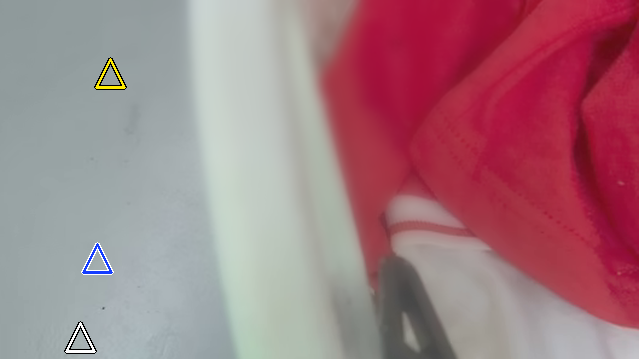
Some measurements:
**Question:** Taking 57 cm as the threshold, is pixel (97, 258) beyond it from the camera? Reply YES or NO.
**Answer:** NO

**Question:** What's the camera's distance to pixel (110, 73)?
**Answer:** Roughly 39.8 cm

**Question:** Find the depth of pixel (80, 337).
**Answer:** Roughly 39.6 cm

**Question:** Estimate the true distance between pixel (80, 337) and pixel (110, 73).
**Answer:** Roughly 17.4 cm

